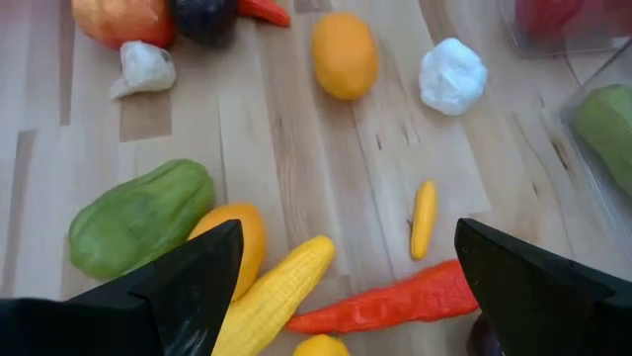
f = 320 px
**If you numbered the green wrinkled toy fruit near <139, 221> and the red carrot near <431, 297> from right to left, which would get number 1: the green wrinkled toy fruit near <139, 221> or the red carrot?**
the red carrot

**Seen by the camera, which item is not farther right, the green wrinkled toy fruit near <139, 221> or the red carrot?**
the green wrinkled toy fruit

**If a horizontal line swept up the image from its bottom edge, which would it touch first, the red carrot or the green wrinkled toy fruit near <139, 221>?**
the red carrot

